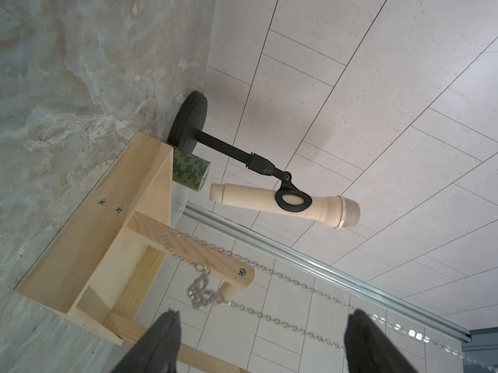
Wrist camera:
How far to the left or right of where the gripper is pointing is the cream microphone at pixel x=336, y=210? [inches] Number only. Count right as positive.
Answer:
4.3
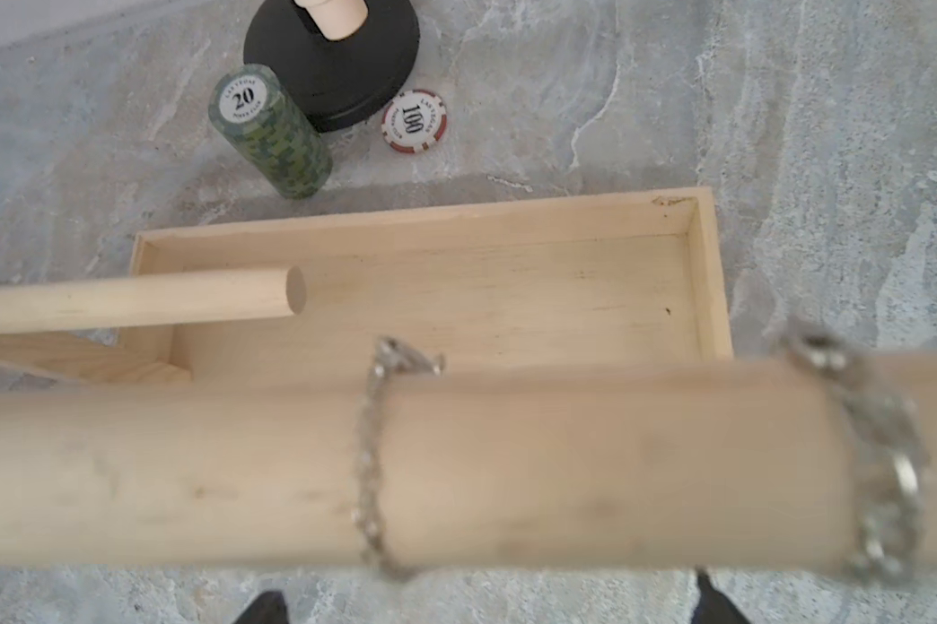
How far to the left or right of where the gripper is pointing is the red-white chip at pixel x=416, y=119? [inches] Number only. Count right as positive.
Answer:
-1.7
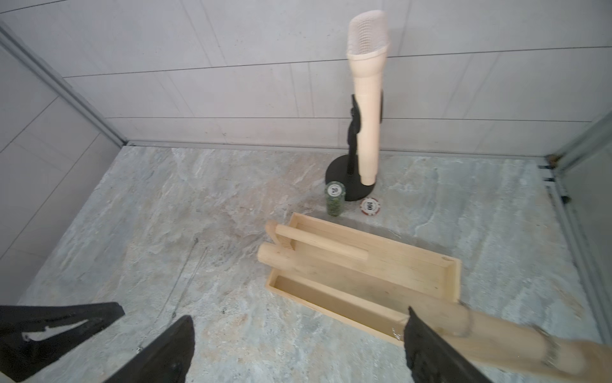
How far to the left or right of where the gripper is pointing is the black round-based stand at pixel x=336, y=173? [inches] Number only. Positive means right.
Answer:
3.5
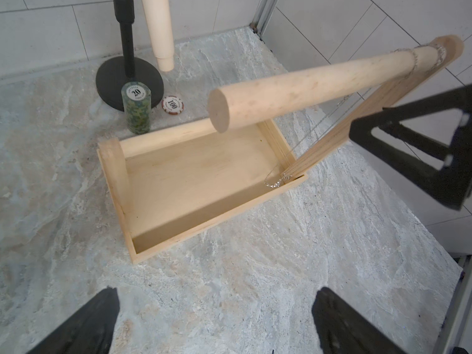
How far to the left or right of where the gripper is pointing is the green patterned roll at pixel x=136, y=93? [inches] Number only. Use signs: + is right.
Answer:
-4.3
